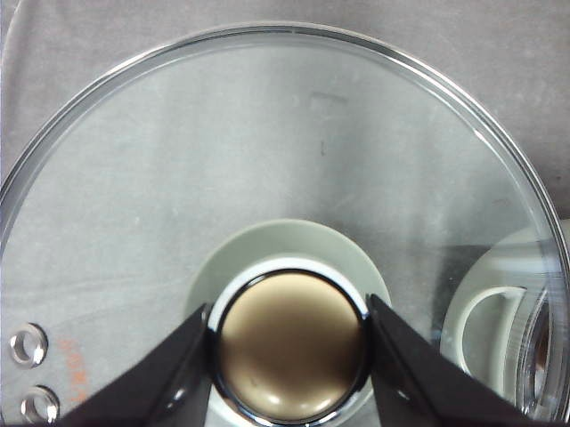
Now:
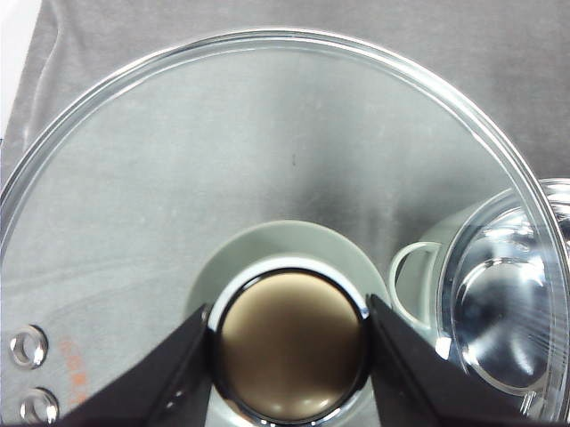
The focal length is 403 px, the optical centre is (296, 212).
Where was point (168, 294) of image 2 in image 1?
[169, 311]
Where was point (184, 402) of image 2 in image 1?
on the gripper
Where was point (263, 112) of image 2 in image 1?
[286, 84]
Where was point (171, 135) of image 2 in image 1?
[172, 111]
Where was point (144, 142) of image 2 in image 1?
[139, 119]
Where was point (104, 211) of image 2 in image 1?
[91, 205]
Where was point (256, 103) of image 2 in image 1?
[278, 72]
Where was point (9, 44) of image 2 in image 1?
out of view
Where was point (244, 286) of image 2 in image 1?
moved
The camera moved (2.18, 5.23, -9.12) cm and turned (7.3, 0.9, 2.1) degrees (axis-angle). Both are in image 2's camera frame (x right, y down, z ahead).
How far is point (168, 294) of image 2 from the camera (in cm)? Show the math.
Same point in image 1: (169, 311)
Lens distortion: small
Corrected for the turn = (169, 311) rotated by (-7.3, -0.9, -2.1) degrees = (161, 373)
Disparity in y = 373 − 294 = 79 px
Pixels from centre = 373 − 212 = 161 px
Depth = (focal length × move down − pixels from centre × move ahead) / disparity = (403 × 5.23 − 161 × (-9.12)) / 79 = (2107.69 − (-1468.32)) / 79 = 3576.01 / 79 = 45.3 cm
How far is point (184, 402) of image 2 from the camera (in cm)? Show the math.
Same point in image 1: it moves with the camera, so can't triangulate
Depth ≈ 8.3 cm
